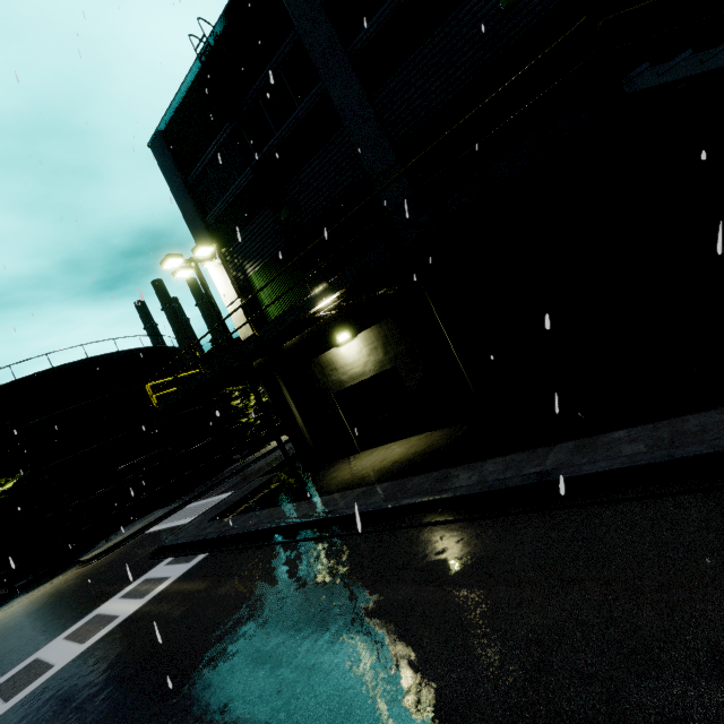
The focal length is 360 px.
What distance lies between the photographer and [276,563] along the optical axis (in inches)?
315

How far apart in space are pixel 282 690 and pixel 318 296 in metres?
7.16

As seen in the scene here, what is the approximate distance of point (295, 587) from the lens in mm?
6609

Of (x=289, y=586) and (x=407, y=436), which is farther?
(x=407, y=436)

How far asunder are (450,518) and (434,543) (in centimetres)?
57

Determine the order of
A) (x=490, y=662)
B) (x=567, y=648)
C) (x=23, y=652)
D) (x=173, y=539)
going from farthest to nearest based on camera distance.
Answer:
(x=173, y=539)
(x=23, y=652)
(x=490, y=662)
(x=567, y=648)

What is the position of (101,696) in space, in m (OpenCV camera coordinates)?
(-4.42, 5.66, 6.13)

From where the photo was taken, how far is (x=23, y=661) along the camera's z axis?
9.52m

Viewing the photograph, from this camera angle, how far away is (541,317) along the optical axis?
9.13 m

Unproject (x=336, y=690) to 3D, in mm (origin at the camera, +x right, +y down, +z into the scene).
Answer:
(-282, 3642, 4012)

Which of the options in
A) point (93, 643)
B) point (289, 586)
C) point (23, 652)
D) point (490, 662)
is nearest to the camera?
point (490, 662)

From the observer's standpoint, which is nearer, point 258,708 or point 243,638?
point 258,708

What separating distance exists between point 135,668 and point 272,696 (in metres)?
3.96

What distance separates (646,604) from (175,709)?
234 inches

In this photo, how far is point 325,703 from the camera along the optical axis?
3926mm

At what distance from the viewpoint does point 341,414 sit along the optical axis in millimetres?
13367

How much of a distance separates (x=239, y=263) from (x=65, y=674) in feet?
40.8

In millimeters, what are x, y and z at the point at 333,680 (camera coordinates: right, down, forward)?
(-332, 3670, 4172)

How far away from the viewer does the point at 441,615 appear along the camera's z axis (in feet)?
14.3

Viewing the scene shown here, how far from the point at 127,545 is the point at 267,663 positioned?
18506 mm

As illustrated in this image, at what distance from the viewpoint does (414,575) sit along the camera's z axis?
210 inches

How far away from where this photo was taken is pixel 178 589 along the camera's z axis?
9.27 meters

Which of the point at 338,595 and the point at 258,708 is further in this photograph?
the point at 338,595
